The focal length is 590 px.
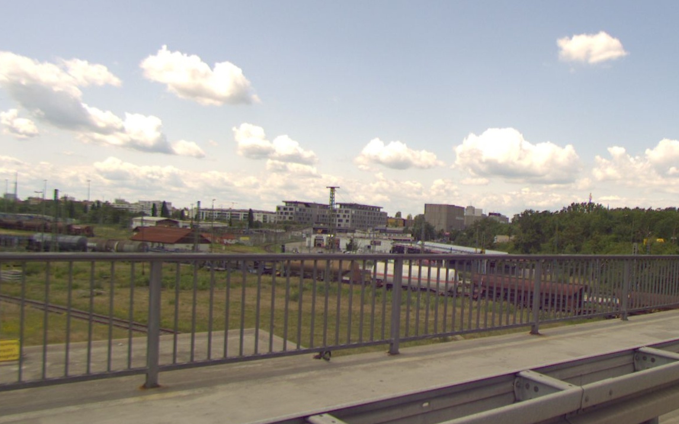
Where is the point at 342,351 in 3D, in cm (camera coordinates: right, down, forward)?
(32, 993, 4345)

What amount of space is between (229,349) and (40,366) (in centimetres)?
1202

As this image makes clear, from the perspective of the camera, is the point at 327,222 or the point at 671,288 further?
the point at 327,222

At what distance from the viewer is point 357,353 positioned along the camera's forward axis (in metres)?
43.0

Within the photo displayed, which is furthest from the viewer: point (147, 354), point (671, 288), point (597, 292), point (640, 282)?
point (147, 354)

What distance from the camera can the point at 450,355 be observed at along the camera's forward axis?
4244cm

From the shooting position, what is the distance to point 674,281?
960cm

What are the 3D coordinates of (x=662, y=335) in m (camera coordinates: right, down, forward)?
(4.30, 1.58, 7.31)

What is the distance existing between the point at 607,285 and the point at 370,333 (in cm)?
4353

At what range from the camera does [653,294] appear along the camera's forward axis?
29.8ft

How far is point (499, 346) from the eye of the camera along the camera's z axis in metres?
46.7

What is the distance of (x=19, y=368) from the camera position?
1468 inches

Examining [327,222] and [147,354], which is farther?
[327,222]

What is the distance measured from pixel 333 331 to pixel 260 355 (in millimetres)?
8918

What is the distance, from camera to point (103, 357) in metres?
40.0

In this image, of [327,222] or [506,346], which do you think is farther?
[327,222]

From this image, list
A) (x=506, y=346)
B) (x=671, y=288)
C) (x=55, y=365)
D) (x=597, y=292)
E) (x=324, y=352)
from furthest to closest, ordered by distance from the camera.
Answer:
(x=506, y=346), (x=324, y=352), (x=55, y=365), (x=671, y=288), (x=597, y=292)

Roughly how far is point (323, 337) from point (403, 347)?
22.6ft

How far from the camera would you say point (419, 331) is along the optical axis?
2050 inches

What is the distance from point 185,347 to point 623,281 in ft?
129

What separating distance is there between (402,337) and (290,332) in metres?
9.47

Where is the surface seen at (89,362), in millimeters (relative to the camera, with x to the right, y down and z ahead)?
(-15508, 9113, 39008)

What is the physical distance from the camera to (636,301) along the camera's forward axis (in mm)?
8692
